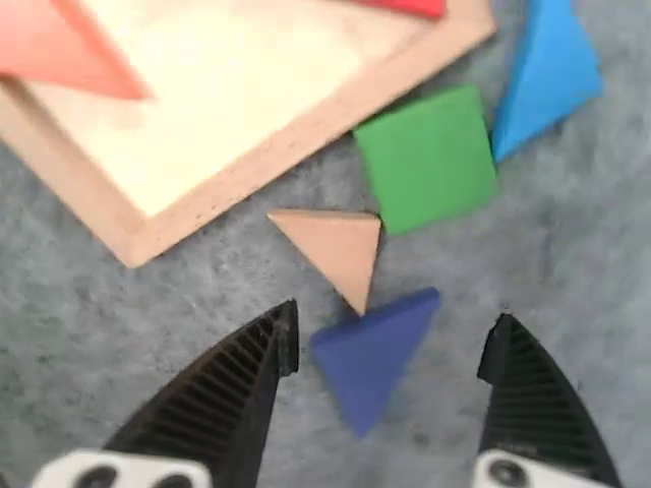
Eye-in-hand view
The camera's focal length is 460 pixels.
> Depth order question: does the surface at (42, 450) come after the surface at (119, 37) going away from the camera? Yes or no?
yes
> Of the surface at (513, 100) and the surface at (333, 376), which lies nearer to the camera?
the surface at (513, 100)
> Report the depth value at the surface at (372, 73).
12.3 cm
